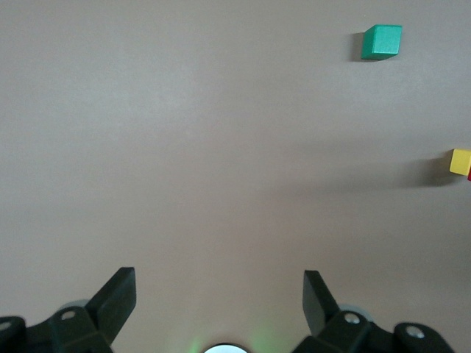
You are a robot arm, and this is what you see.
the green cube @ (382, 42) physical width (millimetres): 63
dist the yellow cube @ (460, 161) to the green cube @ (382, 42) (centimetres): 30.0
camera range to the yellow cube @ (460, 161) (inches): 23.1
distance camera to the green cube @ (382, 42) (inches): 20.2
